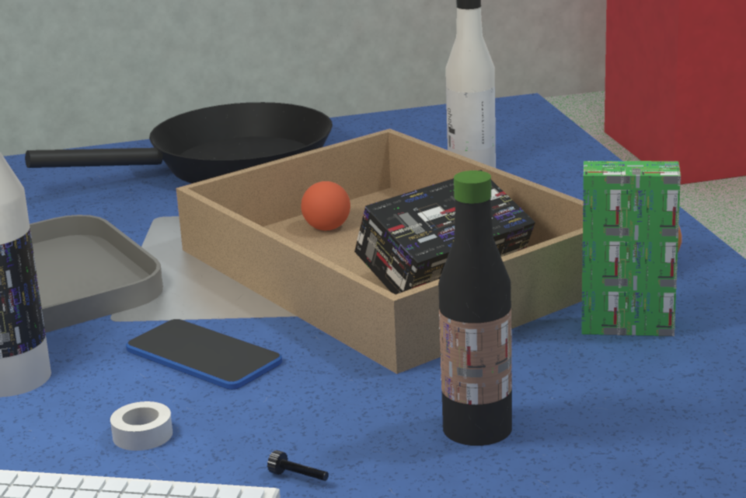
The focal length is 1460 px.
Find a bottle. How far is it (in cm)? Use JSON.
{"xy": [475, 322], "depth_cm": 119.3}
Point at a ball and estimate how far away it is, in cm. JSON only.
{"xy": [325, 205], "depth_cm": 165.7}
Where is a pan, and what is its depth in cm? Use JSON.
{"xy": [209, 141], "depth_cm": 200.4}
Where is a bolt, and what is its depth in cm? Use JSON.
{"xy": [282, 464], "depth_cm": 120.3}
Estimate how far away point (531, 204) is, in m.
1.599
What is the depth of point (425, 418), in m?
1.286
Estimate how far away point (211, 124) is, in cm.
201.0
